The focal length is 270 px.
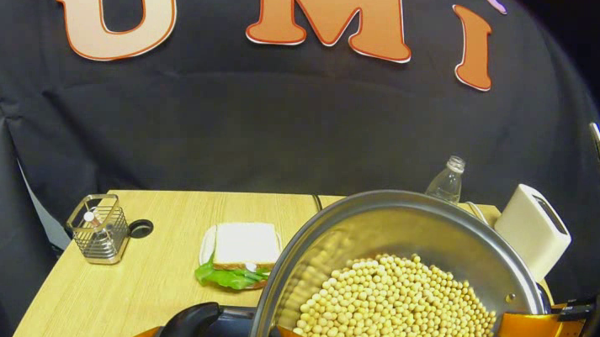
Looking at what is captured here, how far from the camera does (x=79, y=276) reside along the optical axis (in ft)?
0.928

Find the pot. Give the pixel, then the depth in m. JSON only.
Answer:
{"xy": [399, 245], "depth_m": 0.249}

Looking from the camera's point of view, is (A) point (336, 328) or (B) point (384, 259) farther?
(B) point (384, 259)

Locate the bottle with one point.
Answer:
[444,179]

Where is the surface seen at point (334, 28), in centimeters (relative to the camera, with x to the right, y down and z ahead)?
(8.9, -30.1, 44.7)

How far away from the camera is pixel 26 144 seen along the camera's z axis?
419 mm

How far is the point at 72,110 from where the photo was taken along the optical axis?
45.1 centimetres

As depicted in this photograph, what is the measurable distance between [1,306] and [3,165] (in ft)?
1.495

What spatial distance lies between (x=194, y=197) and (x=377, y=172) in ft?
1.444

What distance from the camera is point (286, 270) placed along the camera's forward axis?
0.147 m

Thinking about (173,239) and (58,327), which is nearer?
(58,327)

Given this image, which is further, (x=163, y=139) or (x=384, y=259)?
(x=163, y=139)

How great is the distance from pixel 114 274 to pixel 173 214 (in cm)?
19.4

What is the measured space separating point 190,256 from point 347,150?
0.421 m

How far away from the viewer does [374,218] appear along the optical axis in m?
0.230

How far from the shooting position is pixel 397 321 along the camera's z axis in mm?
187

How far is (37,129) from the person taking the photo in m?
0.427

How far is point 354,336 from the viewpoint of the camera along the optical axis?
17.1 centimetres

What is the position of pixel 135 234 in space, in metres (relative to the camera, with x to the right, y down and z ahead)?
(-0.294, 0.132, 0.403)
